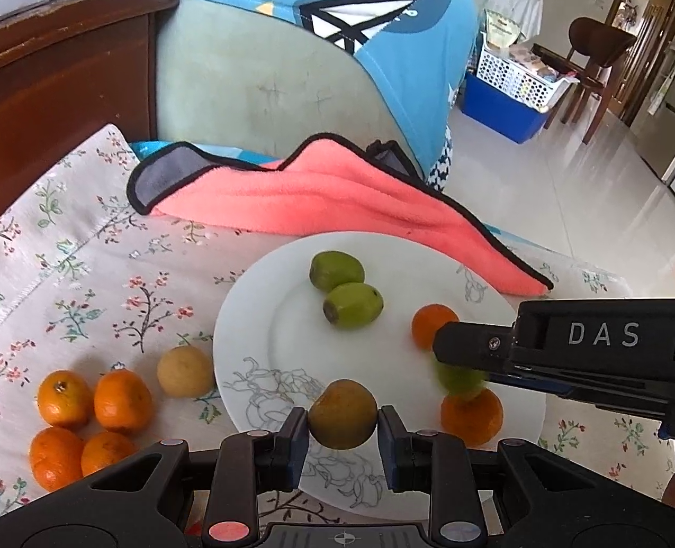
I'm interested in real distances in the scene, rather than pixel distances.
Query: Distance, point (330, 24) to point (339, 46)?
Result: roughly 2.4cm
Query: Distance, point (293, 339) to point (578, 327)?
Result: roughly 16.9cm
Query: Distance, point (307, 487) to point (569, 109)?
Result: roughly 284.2cm
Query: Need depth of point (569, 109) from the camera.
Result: Roughly 217.8cm.
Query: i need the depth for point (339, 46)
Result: 31.6cm.
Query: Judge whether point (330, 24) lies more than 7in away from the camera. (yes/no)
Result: Yes
